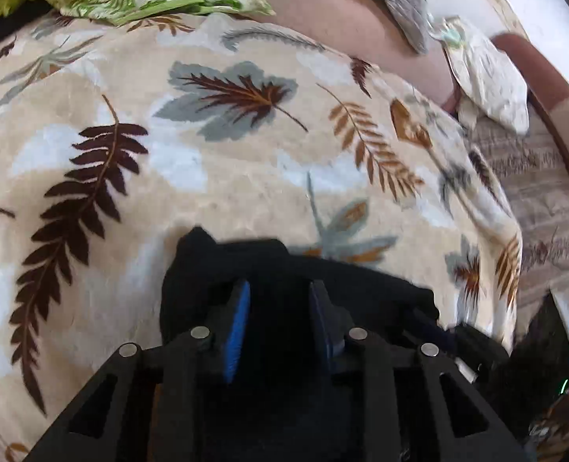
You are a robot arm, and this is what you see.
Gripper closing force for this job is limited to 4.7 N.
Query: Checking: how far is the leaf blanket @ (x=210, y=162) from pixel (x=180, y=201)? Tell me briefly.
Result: That's roughly 1.6 inches.
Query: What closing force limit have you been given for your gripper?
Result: 4.7 N
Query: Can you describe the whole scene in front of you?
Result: My black gripper reaches in from the bottom of the view, over a dark cloth item on a cream fabric with a brown and grey leaf print. Along the top edge there is something light green and a plain pinkish-beige area. Towards the upper right are a whitish crumpled item and some brownish striped fabric.
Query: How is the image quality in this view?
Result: Somewhat soft and slightly blurry
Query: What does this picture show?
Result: A black gripper is positioned over a dark piece of cloth lying on cream fabric printed with brown and grey leaves.
